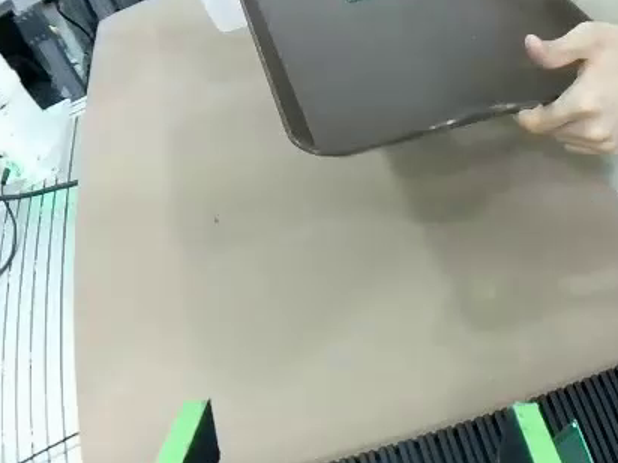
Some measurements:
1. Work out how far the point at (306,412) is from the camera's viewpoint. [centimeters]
43.9 cm
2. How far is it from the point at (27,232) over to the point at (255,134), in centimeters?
49.1 cm
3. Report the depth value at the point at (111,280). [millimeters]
573 mm
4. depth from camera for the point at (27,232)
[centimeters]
85.7 cm
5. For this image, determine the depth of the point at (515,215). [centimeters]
50.2 cm
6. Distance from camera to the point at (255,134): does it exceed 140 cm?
no
